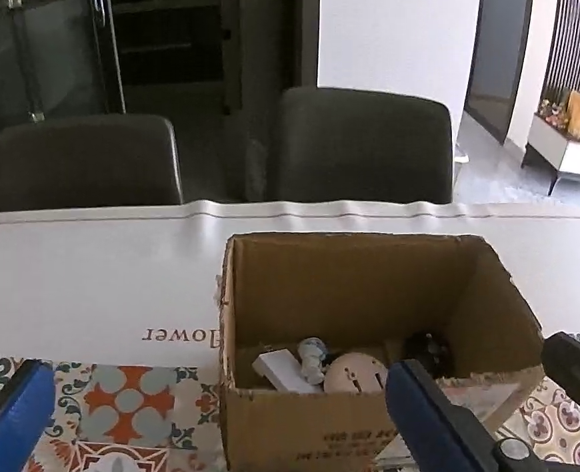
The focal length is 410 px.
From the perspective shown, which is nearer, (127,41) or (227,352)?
(227,352)

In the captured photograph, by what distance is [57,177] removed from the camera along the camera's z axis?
0.633 meters

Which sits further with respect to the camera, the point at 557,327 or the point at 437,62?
the point at 437,62

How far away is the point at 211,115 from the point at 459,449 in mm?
2847

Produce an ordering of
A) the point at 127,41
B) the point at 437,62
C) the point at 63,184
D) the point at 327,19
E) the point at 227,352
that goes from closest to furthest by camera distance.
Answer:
the point at 227,352 → the point at 63,184 → the point at 327,19 → the point at 437,62 → the point at 127,41

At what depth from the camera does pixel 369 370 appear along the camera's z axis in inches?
14.45

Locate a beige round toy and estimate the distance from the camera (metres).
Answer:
[355, 372], 0.360 metres

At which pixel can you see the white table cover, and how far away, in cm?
[65, 276], 48.9 cm

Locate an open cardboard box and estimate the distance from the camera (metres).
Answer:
(291, 429), 0.247 metres

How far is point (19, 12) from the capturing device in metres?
1.123

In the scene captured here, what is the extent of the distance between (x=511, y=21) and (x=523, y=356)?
3.915m

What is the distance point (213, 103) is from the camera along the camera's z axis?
9.578 feet

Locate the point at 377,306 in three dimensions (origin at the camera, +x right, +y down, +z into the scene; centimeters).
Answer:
(8.7, 6.8, 39.6)

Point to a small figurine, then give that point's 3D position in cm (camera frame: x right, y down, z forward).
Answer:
(311, 349), at (2.3, 10.9, 38.6)

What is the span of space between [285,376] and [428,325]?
17.1 cm

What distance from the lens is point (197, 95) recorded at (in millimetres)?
3080

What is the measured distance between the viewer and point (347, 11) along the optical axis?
47.96 inches

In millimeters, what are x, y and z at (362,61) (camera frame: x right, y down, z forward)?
(271, -607, 1336)

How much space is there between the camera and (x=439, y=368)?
0.381 metres

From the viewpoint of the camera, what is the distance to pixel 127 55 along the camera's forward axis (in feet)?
9.480

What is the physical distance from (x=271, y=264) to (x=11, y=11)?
1.536 metres
